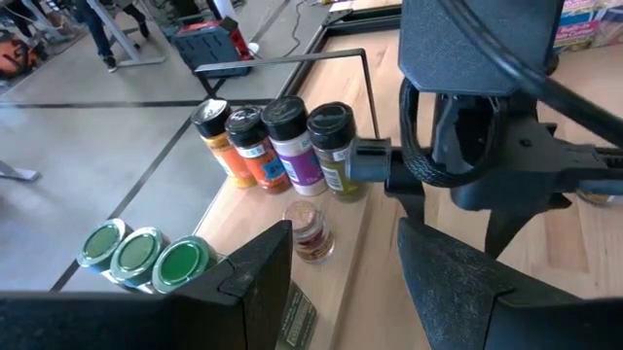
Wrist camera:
lens-to-spice jar at column 284, row 115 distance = 0.294 meters.
end effector lateral offset to the spice jar at column 284, row 115 = 0.038 meters to the left.
EE-frame vertical error the spice jar at column 284, row 115 = 0.010 meters up.
